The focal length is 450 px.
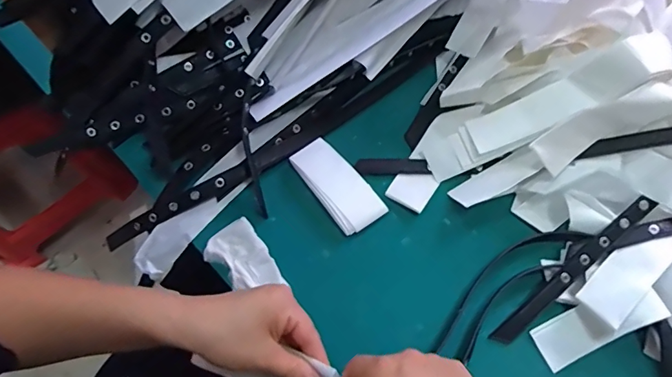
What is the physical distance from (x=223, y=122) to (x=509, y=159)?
1.118ft

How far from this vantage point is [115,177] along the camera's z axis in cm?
121.1

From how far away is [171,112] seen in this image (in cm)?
54.3

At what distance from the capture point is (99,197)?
1.238 metres

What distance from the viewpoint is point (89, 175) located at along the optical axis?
1.178 m

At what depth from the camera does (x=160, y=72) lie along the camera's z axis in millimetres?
537

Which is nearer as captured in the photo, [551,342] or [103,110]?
[551,342]

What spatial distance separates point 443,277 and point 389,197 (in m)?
0.109

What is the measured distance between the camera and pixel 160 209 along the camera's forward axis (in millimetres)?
510

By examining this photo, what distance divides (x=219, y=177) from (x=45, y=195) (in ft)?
3.180

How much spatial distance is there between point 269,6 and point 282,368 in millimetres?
426

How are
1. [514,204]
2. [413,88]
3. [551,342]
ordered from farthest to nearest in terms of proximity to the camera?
[413,88], [514,204], [551,342]

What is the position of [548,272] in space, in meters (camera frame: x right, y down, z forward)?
(0.234, 0.093, 0.494)

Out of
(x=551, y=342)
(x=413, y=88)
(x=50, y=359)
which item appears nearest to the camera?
(x=50, y=359)

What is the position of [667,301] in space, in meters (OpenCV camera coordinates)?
(0.353, 0.120, 0.478)

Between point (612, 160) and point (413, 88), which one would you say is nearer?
point (612, 160)

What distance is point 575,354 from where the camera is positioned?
46.9 cm

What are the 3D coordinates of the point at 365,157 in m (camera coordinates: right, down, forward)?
(0.036, -0.038, 0.546)

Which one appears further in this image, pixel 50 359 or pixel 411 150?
pixel 411 150

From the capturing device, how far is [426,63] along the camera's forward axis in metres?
0.603

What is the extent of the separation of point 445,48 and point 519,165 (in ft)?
0.620

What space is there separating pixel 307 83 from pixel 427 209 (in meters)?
0.204

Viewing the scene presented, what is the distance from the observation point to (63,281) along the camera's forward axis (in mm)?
353
